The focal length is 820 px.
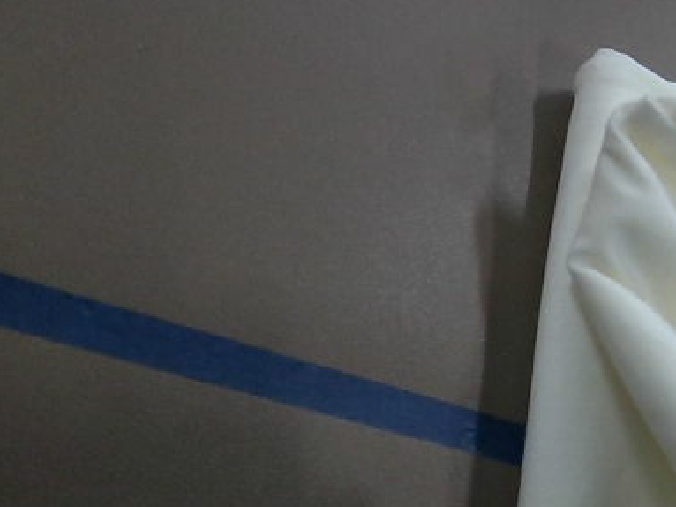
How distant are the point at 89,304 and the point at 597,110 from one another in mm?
152

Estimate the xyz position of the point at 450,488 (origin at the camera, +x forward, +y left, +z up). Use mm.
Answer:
(191, -26, -54)

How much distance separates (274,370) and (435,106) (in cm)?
8.7

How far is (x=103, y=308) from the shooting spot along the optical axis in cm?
17.4

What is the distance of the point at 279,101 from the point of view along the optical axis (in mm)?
206

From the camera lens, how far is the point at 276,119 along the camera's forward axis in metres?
0.204

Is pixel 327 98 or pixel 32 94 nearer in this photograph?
pixel 32 94

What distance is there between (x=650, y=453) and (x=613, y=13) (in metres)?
0.145

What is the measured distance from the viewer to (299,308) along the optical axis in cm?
19.1

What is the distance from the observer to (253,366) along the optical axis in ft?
0.598

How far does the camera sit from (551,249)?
0.714 feet

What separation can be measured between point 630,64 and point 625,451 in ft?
0.401

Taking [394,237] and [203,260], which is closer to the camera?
[203,260]

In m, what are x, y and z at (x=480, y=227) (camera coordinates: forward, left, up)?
(0.217, -0.038, 0.007)

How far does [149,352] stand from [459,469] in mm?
76

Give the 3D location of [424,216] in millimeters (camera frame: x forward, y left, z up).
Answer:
(212, -22, 10)

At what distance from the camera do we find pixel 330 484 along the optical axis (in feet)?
0.594

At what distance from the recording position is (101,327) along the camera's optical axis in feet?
0.568

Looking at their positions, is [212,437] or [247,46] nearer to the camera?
[212,437]

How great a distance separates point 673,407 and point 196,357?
0.114m

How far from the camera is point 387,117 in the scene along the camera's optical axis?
8.55 inches
